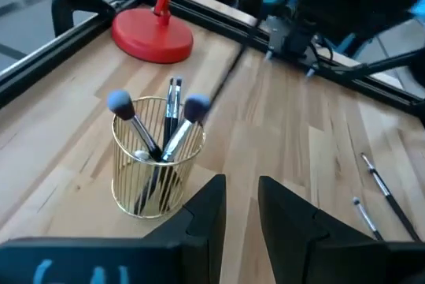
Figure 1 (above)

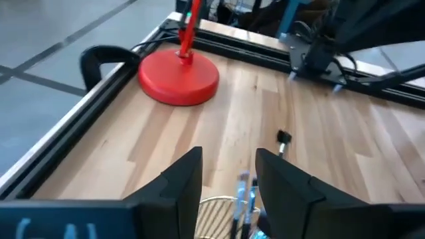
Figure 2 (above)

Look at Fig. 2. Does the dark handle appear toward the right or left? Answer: Left.
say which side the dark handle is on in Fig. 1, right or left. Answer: Right.
